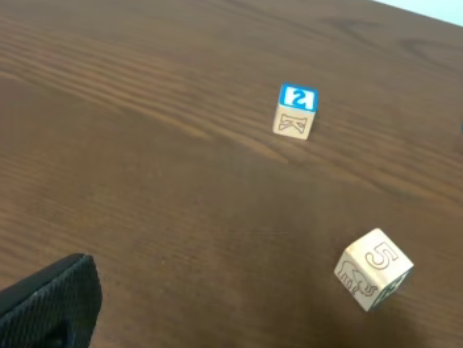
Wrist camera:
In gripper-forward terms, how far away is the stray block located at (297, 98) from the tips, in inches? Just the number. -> 9.5
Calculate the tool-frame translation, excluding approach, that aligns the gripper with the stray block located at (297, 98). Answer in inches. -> 0.2 right / 2.2 down
